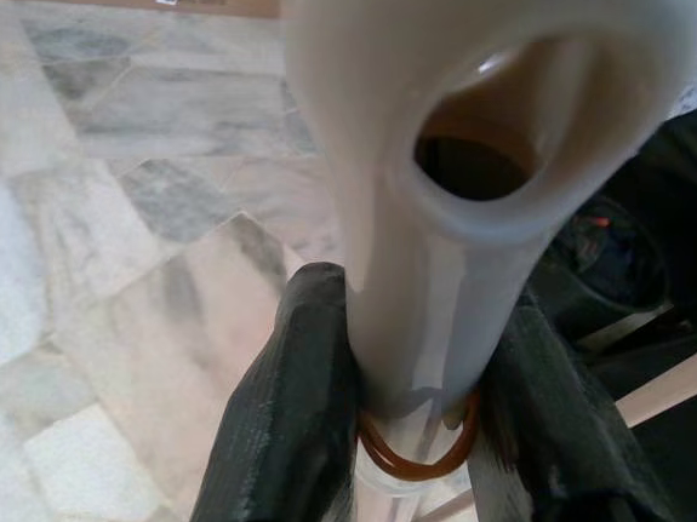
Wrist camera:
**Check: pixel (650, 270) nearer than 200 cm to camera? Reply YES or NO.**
YES

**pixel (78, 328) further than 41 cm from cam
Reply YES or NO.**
YES

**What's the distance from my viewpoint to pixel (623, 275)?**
89.4 cm

